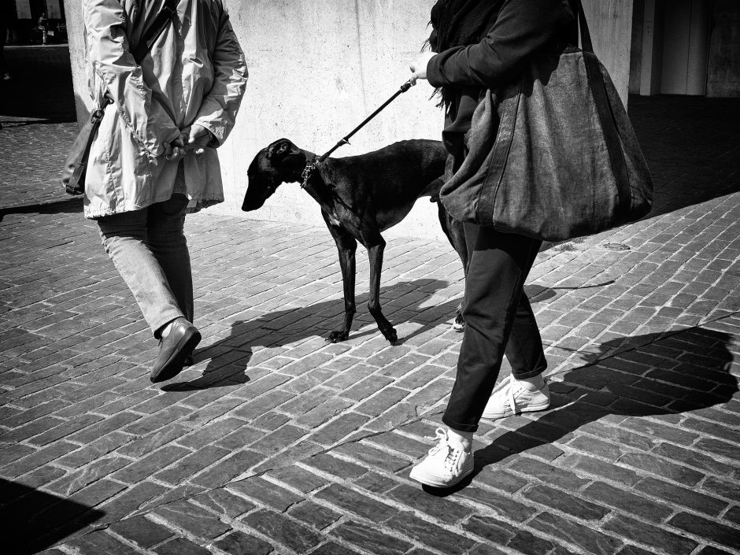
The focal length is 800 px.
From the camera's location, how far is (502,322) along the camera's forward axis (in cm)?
308

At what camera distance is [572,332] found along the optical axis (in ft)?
16.4

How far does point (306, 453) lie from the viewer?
3664mm

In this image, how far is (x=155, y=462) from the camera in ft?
11.9

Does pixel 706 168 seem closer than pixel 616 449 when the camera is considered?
No

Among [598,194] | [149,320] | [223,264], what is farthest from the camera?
[223,264]

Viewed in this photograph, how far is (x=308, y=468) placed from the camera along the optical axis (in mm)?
3508

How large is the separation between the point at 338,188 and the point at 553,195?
2.31 m

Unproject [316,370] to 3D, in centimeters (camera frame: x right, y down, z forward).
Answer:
(-31, 54, 465)

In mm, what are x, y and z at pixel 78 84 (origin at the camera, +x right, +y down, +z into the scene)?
(-3841, -2540, 10477)

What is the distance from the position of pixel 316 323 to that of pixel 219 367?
2.92ft

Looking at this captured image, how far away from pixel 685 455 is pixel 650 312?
77.6 inches

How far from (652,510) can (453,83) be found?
5.90 feet

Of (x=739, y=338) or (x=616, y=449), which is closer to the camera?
(x=616, y=449)

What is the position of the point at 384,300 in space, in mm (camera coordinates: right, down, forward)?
(107, 168, 5867)

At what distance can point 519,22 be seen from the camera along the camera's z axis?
108 inches

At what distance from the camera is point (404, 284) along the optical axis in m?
6.21

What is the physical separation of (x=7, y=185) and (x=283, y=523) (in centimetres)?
908

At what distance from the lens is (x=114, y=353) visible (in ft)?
16.5

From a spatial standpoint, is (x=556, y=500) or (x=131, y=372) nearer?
(x=556, y=500)

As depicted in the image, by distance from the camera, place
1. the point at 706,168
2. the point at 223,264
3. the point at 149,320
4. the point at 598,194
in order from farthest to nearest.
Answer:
the point at 706,168 > the point at 223,264 > the point at 149,320 > the point at 598,194

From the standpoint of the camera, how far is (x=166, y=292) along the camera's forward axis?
4.32 metres

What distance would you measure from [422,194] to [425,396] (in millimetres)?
1675
